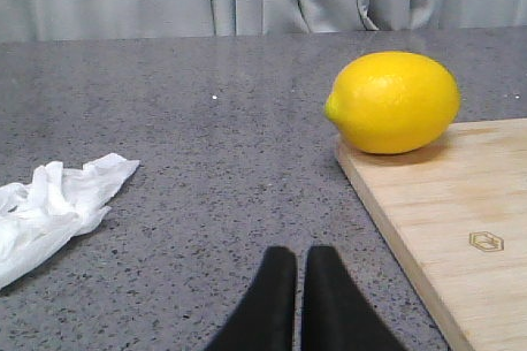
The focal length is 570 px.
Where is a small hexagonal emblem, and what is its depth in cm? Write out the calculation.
Position in the image: (486, 241)
Endpoints: (470, 241), (503, 241)
Size in the image = 503 - 470 = 33 px
Real size ≈ 1.7 cm
Distance = focal length × real size / size in the image = 570 × 1.7 / 33 = 29.4 cm
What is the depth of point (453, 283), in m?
0.25
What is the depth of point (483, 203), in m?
0.32
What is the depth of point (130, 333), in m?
0.25
